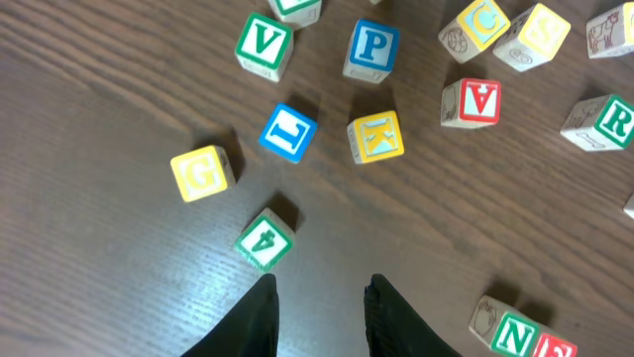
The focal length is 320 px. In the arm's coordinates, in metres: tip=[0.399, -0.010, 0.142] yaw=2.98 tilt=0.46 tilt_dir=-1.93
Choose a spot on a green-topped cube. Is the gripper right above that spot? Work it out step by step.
Green-topped cube: pixel (264, 242)
Where the gripper would land: (298, 220)
Error right in the image ~ -0.024 m
Error up in the image ~ -0.010 m
Image right, in the arm's axes = (cos(yaw), sin(yaw)) = (cos(2.98), sin(2.98)) = (-0.987, 0.161)
Image up, in the arm's axes = (-sin(yaw), cos(yaw)) = (-0.161, -0.987)
Move = error right * image right + error up * image up = -0.024 * (-0.987, 0.161) + (-0.010) * (-0.161, -0.987) = (0.025, 0.006) m
New position = tip + move = (0.399, -0.010) + (0.025, 0.006) = (0.424, -0.004) m
Distance to move = sqrt(0.025**2 + 0.006**2) = 0.026 m
Lined up (within 0.02 m)? 0.026 >= 0.02, so no
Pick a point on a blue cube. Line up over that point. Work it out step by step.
Blue cube: pixel (289, 130)
Where the gripper would land: (298, 220)
Error right in the image ~ -0.007 m
Error up in the image ~ 0.065 m
Image right, in the arm's axes = (cos(yaw), sin(yaw)) = (cos(2.98), sin(2.98)) = (-0.987, 0.161)
Image up, in the arm's axes = (-sin(yaw), cos(yaw)) = (-0.161, -0.987)
Move = error right * image right + error up * image up = -0.007 * (-0.987, 0.161) + 0.065 * (-0.161, -0.987) = (-0.004, -0.065) m
New position = tip + move = (0.399, -0.010) + (-0.004, -0.065) = (0.395, -0.075) m
Distance to move = sqrt((-0.004)**2 + (-0.065)**2) = 0.065 m
Already lined up (within 0.02 m)? 0.065 >= 0.02, so no
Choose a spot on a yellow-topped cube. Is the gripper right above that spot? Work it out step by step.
Yellow-topped cube: pixel (201, 168)
Where the gripper would land: (298, 220)
Error right in the image ~ -0.065 m
Error up in the image ~ 0.039 m
Image right, in the arm's axes = (cos(yaw), sin(yaw)) = (cos(2.98), sin(2.98)) = (-0.987, 0.161)
Image up, in the arm's axes = (-sin(yaw), cos(yaw)) = (-0.161, -0.987)
Move = error right * image right + error up * image up = -0.065 * (-0.987, 0.161) + 0.039 * (-0.161, -0.987) = (0.058, -0.049) m
New position = tip + move = (0.399, -0.010) + (0.058, -0.049) = (0.457, -0.059) m
Distance to move = sqrt(0.058**2 + (-0.049)**2) = 0.076 m
Lined up (within 0.02 m)? 0.076 >= 0.02, so no
